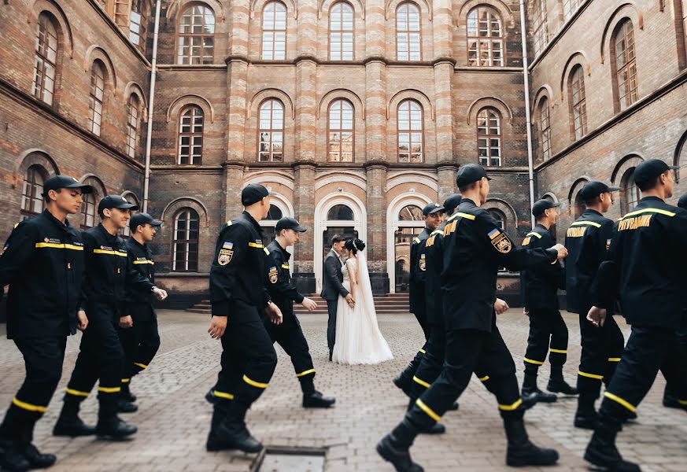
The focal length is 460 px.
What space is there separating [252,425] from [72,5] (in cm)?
1772

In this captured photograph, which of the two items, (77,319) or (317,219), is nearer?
(77,319)

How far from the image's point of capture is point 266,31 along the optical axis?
76.6 ft

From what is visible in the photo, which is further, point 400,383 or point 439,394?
point 400,383

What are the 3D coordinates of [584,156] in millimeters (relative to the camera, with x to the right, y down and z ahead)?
(9175, -3013, 17703)

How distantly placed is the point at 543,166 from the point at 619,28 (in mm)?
6713

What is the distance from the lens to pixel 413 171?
72.1ft

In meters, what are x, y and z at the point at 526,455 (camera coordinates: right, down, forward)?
(1.35, 1.63, 3.44)

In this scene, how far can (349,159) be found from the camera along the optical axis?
22.4 metres

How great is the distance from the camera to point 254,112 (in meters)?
22.5

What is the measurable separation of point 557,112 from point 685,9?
7219 millimetres

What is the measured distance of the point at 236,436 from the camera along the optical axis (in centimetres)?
376

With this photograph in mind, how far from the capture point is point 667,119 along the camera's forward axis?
13.3 metres

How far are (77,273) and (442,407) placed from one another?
3.21 metres

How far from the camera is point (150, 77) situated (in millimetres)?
22750

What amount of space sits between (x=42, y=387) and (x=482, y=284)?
3.41m

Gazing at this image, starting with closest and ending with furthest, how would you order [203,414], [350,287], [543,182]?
[203,414] < [350,287] < [543,182]

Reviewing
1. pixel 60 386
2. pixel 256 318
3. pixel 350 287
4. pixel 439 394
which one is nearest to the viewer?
pixel 439 394

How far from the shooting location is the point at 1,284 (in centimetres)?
356

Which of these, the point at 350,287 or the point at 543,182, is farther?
the point at 543,182

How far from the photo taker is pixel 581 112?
1853cm

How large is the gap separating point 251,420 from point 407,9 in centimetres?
2337

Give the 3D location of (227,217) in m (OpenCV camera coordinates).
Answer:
(-5.35, -0.85, 21.36)
